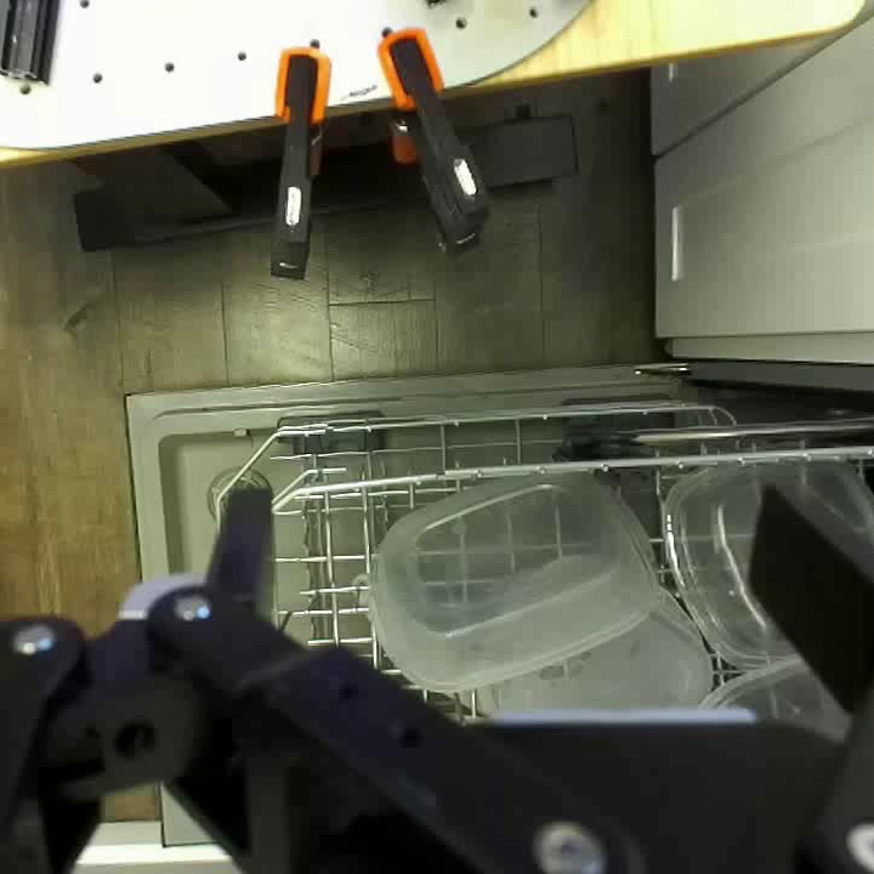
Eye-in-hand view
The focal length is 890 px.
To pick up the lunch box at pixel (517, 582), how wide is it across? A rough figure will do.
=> 15cm
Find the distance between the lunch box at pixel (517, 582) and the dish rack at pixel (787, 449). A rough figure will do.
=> 22cm
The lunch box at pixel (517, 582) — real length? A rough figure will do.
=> 22cm
